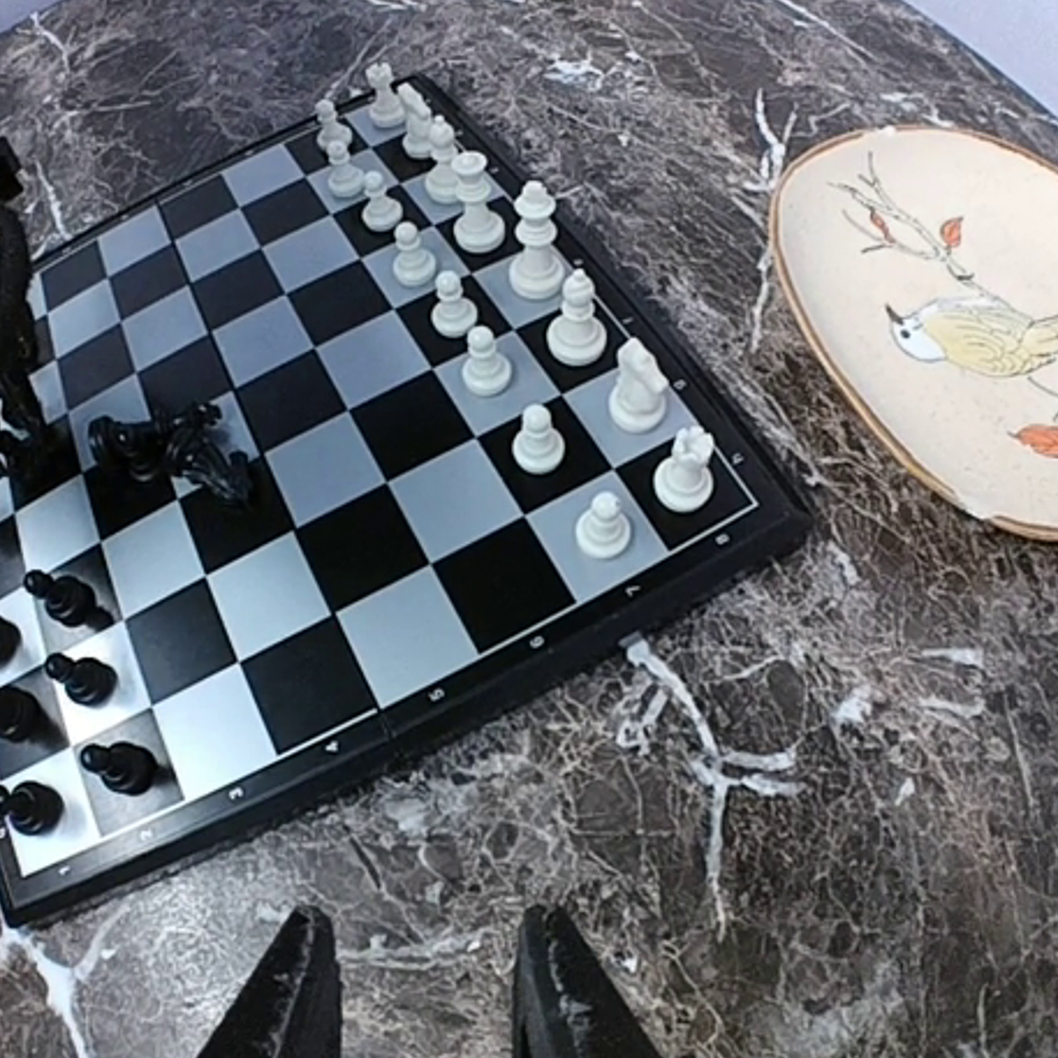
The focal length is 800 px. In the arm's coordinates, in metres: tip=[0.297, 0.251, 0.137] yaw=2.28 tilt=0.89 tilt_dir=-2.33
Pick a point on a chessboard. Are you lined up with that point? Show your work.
Chessboard: at (401, 589)
Going straight down, the gripper lands at: (489, 912)
Offset right in the picture: about -0.022 m
Offset up in the picture: about 0.094 m
Picture right, in the arm's axes = (cos(yaw), sin(yaw)) = (cos(2.28), sin(2.28)) = (-0.651, 0.759)
Picture up, in the arm's axes = (-sin(yaw), cos(yaw)) = (-0.759, -0.651)
Move = offset right * picture right + offset up * picture up = -0.022 * (-0.651, 0.759) + 0.094 * (-0.759, -0.651) = (-0.057, -0.078) m
Target = tip + move = (0.297, 0.251) + (-0.057, -0.078) = (0.240, 0.173) m
Length of the move = sqrt((-0.057)^2 + (-0.078)^2) = 0.097 m
Lined up (within 0.02 m)? 0.097 >= 0.02, so no
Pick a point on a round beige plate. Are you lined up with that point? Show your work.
Round beige plate: at (992, 318)
Going straight down, the gripper lands at: (489, 912)
Offset right in the picture: about 0.206 m
Offset up in the picture: about 0.187 m
Picture right, in the arm's axes = (cos(yaw), sin(yaw)) = (cos(2.28), sin(2.28)) = (-0.651, 0.759)
Picture up, in the arm's axes = (-sin(yaw), cos(yaw)) = (-0.759, -0.651)
Move = offset right * picture right + offset up * picture up = 0.206 * (-0.651, 0.759) + 0.187 * (-0.759, -0.651) = (-0.276, 0.035) m
Target = tip + move = (0.297, 0.251) + (-0.276, 0.035) = (0.021, 0.286) m
Length of the move = sqrt((-0.276)^2 + 0.035^2) = 0.278 m
Lined up (within 0.02 m)? 0.278 >= 0.02, so no
